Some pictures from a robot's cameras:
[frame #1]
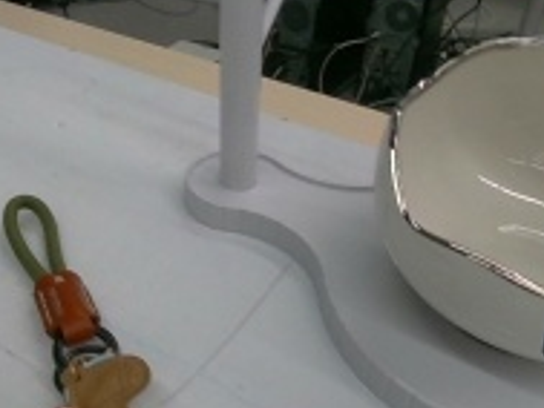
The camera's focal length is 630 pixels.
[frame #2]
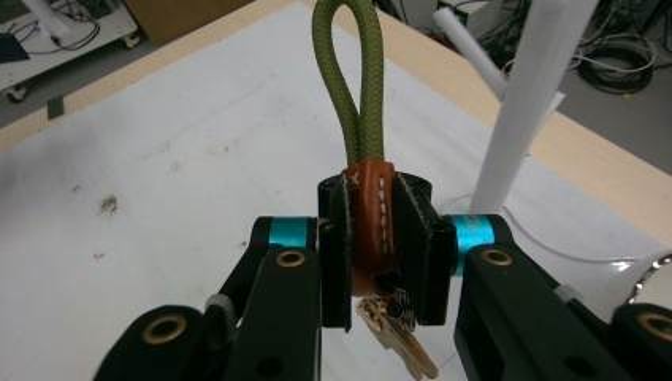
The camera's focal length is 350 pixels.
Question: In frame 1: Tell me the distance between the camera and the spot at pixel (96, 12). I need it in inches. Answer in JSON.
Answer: {"answer_in": 89.9}

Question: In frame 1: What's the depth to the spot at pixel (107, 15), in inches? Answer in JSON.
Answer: {"answer_in": 89.5}

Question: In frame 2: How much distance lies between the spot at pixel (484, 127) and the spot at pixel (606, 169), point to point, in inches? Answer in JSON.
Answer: {"answer_in": 4.4}

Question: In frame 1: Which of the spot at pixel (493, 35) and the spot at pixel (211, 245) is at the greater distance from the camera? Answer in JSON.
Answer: {"answer": "spot at pixel (493, 35)"}

